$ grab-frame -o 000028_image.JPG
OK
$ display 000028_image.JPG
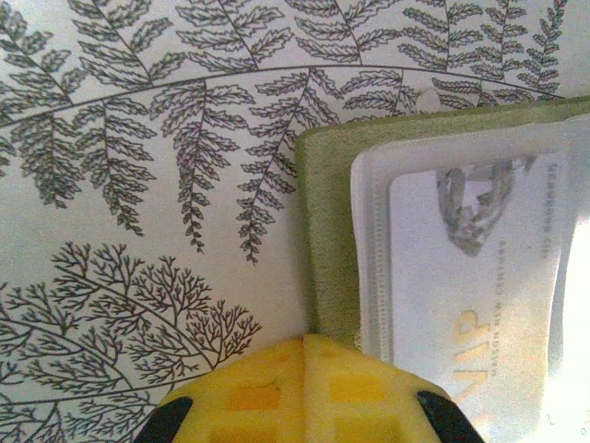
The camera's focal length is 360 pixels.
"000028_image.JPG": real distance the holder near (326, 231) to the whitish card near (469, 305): 4 cm
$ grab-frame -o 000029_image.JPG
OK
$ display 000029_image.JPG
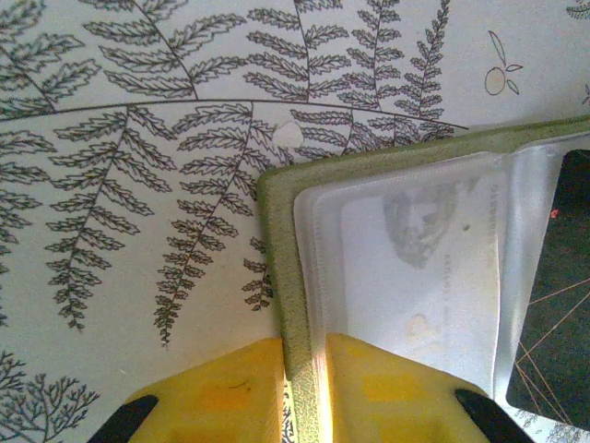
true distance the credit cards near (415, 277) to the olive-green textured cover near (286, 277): 4 cm
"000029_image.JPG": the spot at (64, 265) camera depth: 7 cm
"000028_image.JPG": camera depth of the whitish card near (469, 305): 9 cm
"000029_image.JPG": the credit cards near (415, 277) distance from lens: 10 cm
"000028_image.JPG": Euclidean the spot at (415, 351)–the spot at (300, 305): 3 cm
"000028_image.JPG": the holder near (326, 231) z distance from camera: 8 cm
